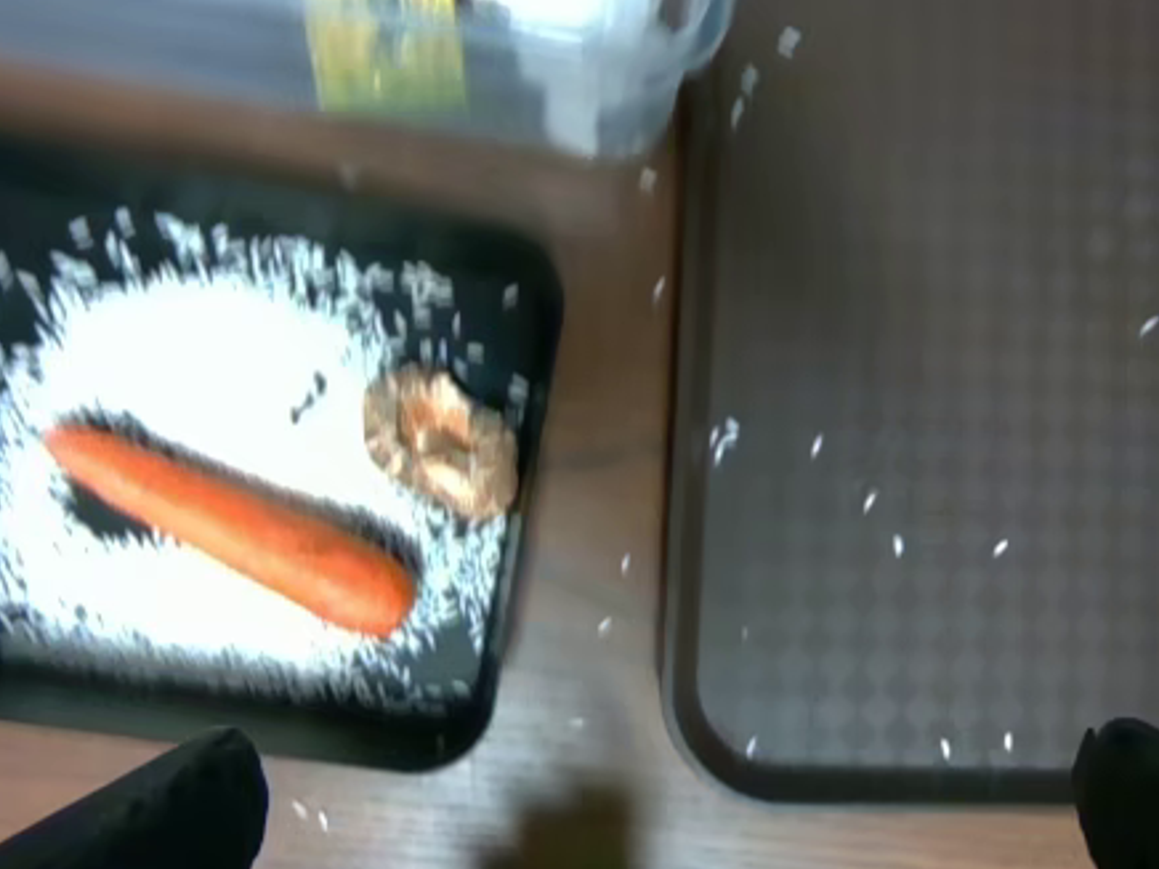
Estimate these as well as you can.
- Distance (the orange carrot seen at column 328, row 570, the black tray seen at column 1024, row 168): 12.3 in.
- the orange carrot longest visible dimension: 5.5 in.
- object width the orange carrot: 0.9 in.
